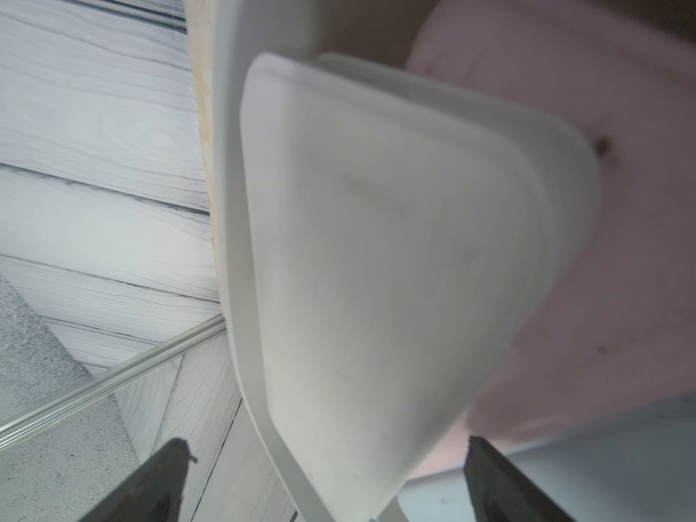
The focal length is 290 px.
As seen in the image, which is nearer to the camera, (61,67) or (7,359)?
(61,67)

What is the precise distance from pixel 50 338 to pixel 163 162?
1.003ft

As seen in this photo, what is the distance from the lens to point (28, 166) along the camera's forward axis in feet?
0.897

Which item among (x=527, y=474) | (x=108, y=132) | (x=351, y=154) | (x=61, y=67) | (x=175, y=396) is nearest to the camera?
(x=351, y=154)

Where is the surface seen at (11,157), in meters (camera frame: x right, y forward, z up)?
(-0.322, 0.261, 0.092)

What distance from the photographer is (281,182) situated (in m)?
0.087

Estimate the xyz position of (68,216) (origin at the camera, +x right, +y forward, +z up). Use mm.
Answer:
(-330, 323, 48)

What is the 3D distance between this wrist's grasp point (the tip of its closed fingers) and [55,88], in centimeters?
37.5

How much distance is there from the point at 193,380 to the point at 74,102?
46.0cm

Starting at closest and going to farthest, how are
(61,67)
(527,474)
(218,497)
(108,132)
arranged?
(527,474) < (61,67) < (108,132) < (218,497)

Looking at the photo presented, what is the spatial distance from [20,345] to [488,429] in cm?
57.9

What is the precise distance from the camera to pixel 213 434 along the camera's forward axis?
50.9cm

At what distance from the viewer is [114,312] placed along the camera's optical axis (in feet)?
1.454

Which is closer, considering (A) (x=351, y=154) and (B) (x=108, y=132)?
(A) (x=351, y=154)

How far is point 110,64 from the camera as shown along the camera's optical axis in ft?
0.900

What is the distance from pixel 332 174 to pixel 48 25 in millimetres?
337

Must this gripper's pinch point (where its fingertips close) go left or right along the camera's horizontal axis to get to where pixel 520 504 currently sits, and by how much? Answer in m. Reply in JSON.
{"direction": "right", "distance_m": 0.046}

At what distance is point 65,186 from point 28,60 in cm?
11.5

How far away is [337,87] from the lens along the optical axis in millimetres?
65

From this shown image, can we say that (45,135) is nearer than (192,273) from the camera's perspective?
Yes

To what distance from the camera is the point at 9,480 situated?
0.401 m

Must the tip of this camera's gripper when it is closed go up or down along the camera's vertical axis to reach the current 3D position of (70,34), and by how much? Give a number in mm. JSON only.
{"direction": "up", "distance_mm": 239}

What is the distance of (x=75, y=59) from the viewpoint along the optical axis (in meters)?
0.258

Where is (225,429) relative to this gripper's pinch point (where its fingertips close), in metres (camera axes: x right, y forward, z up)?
(-0.225, 0.426, -0.240)

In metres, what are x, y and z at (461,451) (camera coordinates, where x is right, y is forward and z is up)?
(0.047, 0.123, -0.075)

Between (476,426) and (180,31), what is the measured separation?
39.6cm

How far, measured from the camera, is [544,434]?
0.311ft
